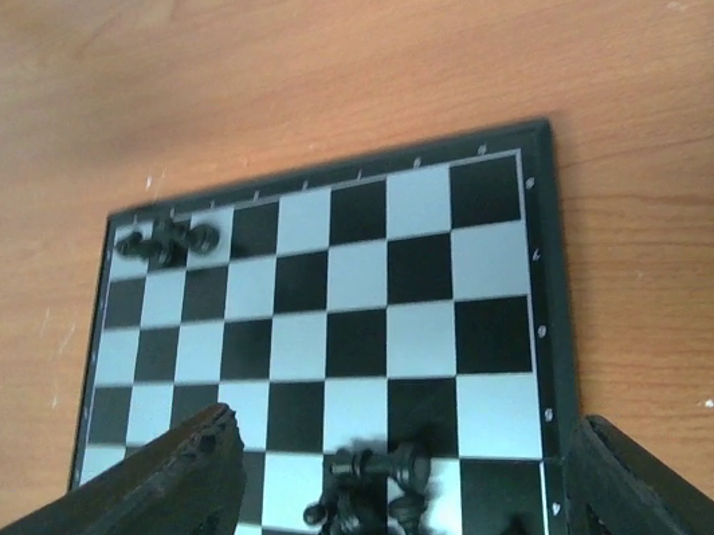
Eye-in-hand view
Prompt: Estimate the left/right move needed to align the gripper with the board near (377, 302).
Response: 14 mm to the left

Prompt: How far does the board lie from the point of view of this shot?
Response: 241 mm

